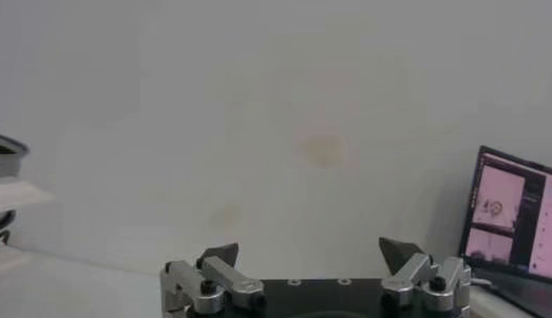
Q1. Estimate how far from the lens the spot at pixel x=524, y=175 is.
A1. roughly 27.5 inches

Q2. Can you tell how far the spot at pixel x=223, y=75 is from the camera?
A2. roughly 26.4 inches

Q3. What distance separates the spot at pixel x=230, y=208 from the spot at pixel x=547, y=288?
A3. roughly 25.8 inches

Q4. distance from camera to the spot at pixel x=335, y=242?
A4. roughly 28.6 inches

